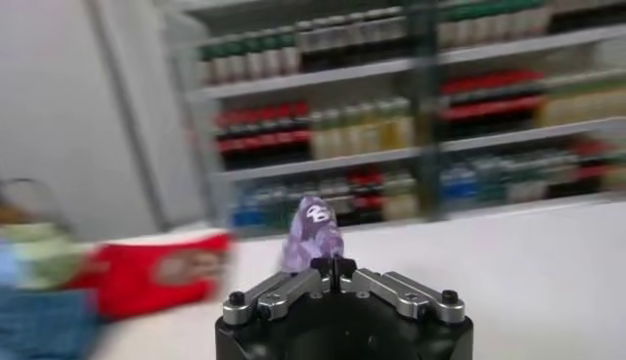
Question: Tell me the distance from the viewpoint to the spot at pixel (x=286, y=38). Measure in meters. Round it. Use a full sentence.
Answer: The spot at pixel (x=286, y=38) lies at roughly 1.3 m from the camera.

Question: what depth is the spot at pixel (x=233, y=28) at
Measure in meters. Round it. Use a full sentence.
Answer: The camera is separated from the spot at pixel (x=233, y=28) by 1.6 m.

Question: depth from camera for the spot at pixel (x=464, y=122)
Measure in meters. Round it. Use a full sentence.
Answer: The z-distance from the camera to the spot at pixel (x=464, y=122) is 1.4 m.

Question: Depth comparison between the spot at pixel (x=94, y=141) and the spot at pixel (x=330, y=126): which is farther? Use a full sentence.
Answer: Of the spot at pixel (x=94, y=141) and the spot at pixel (x=330, y=126), the one sitting further away is the spot at pixel (x=94, y=141).

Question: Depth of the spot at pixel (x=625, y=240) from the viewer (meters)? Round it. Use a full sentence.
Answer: In camera coordinates, the spot at pixel (x=625, y=240) has a depth of 0.5 m.

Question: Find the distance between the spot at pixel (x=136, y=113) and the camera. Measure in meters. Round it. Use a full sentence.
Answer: The estimated depth of the spot at pixel (x=136, y=113) from the camera is 2.0 m.

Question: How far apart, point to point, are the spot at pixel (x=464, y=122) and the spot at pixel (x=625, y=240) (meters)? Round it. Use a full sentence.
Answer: The actual distance between the spot at pixel (x=464, y=122) and the spot at pixel (x=625, y=240) is close to 1.0 m.

